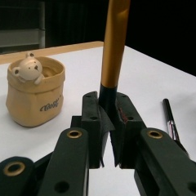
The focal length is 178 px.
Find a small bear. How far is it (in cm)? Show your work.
Pixel: (29, 69)
Edges: (20, 61), (40, 81)
Size in the image = √((40 − 20)² + (81 − 61)²) = 28 px
Physical size ≈ 3.2 cm
Depth = focal length × physical size ÷ size in the image = 178 × 3.2 ÷ 28 = 20.3 cm
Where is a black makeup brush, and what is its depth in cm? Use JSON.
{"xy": [170, 122], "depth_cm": 29.5}
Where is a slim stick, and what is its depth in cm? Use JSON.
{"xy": [115, 40], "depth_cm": 7.4}
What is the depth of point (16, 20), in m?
1.570
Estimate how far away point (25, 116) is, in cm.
24.0
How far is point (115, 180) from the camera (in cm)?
20.8
